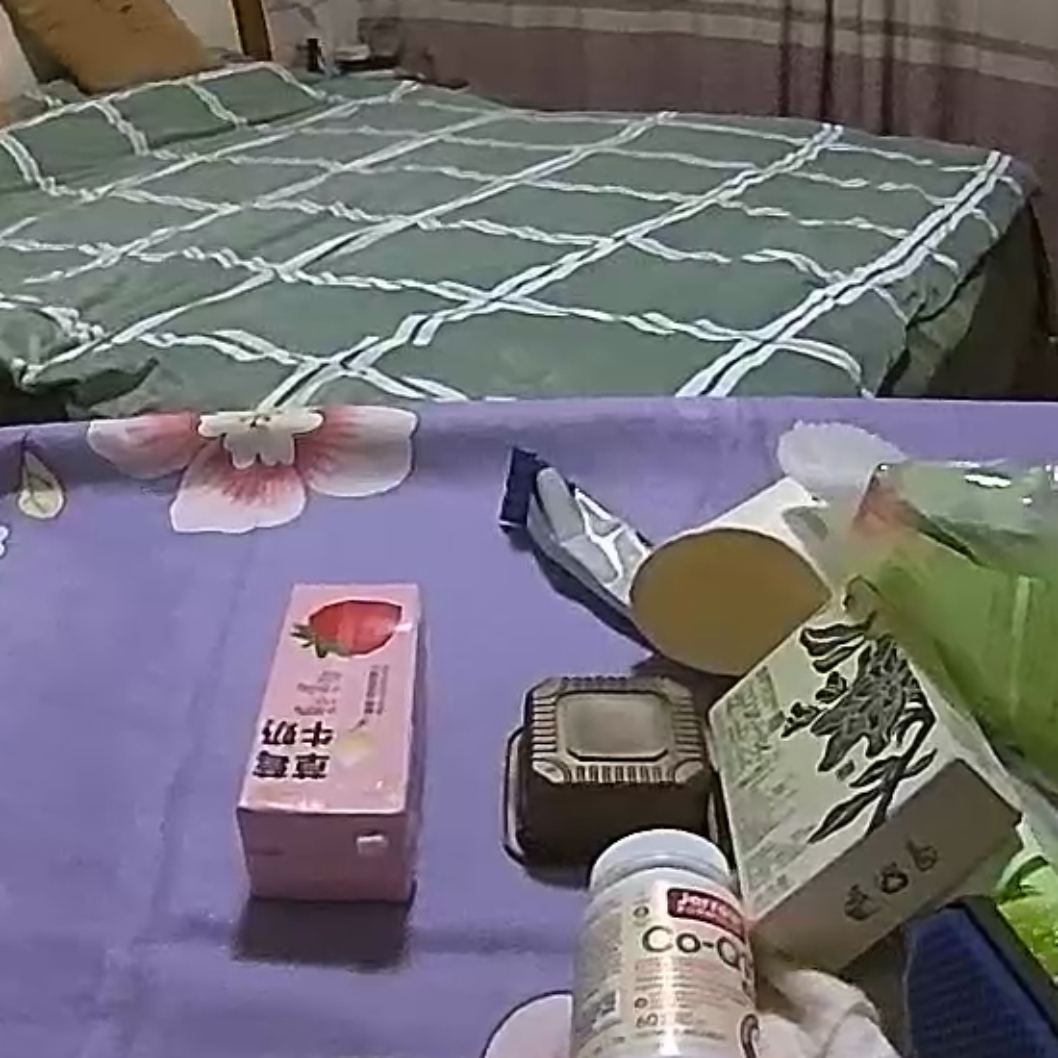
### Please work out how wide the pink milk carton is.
5.1 cm

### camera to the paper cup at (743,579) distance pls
41.1 cm

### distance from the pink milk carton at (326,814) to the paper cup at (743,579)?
17.5 cm

